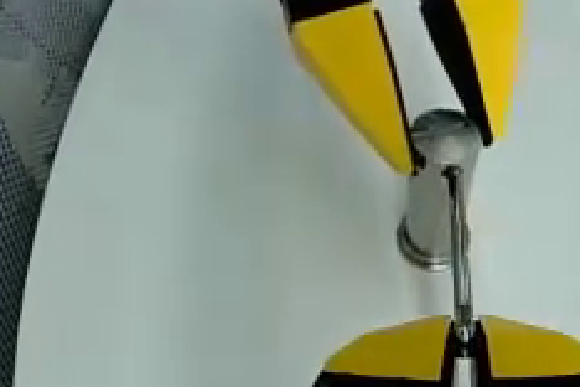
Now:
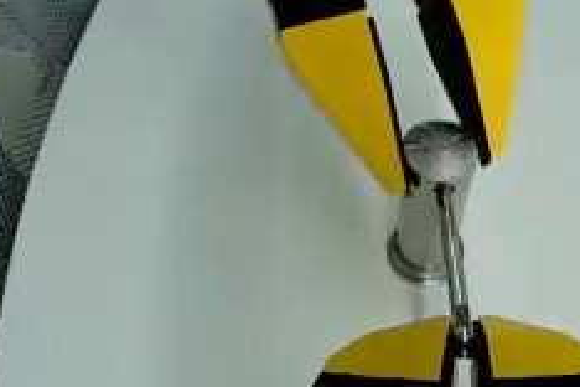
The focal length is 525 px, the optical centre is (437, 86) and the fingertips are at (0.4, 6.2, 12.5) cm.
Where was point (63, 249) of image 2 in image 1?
[81, 246]
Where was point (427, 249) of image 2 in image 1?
[435, 233]
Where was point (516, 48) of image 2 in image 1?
[514, 37]
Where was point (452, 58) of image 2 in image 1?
[454, 47]
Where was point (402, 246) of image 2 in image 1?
[410, 232]
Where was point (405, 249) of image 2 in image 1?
[413, 234]
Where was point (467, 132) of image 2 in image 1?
[470, 119]
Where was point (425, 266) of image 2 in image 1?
[432, 251]
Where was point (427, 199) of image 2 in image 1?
[435, 182]
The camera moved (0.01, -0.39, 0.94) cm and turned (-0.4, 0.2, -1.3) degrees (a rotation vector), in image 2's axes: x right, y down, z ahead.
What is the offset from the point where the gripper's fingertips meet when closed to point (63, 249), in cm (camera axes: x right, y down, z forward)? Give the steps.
In image 1: (81, 246)
Lens distortion: too large to triangulate
Estimated depth ≈ 15.9 cm
Right of the camera ≈ -14.6 cm
Down from the camera ≈ 6.3 cm
From the fingertips = (right, down, depth) - fingertips = (-14.6, 6.3, 15.9) - (0.4, 6.2, 12.5) = (-15.0, 0.1, 3.4) cm
If I closed now, would that point be between the fingertips? no
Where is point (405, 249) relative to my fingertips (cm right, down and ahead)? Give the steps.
In image 1: (413, 234)
Lens distortion: too large to triangulate
Estimated depth ≈ 16.4 cm
Right of the camera ≈ -1.0 cm
Down from the camera ≈ 5.3 cm
From the fingertips = (right, down, depth) - fingertips = (-1.0, 5.3, 16.4) - (0.4, 6.2, 12.5) = (-1.4, -0.9, 3.9) cm
If I closed now, would that point be between the fingertips? no
